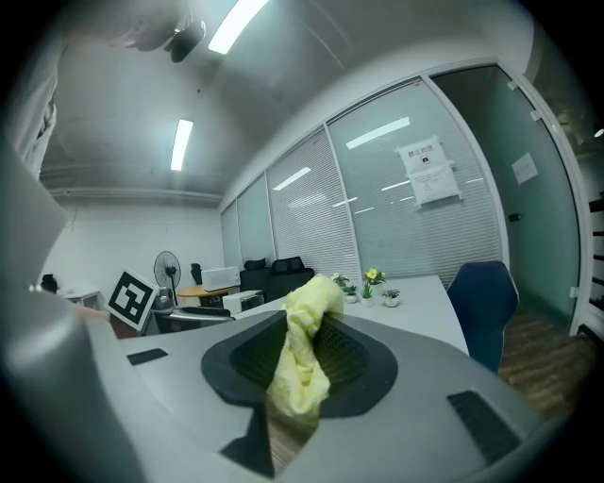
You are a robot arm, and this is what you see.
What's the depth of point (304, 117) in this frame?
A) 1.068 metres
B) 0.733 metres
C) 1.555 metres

C)

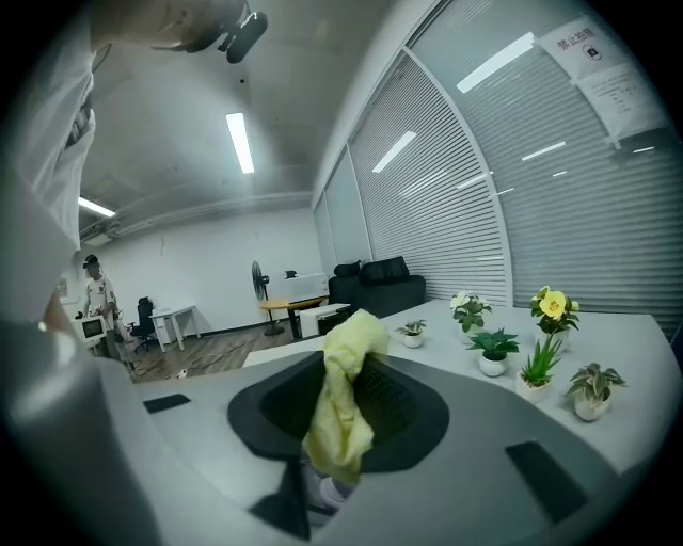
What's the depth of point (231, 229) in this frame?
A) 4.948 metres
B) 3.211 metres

B)

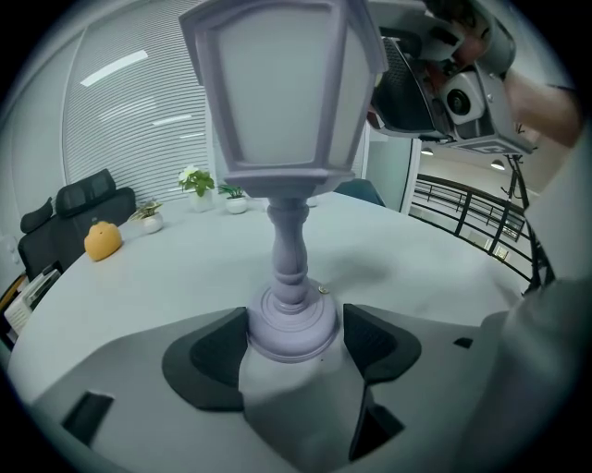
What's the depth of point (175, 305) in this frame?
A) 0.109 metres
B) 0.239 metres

A)

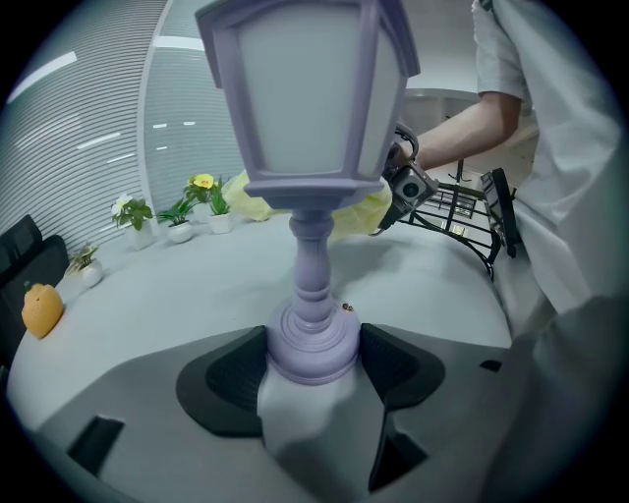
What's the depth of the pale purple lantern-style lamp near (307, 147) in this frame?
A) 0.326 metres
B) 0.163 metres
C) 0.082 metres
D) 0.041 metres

D)

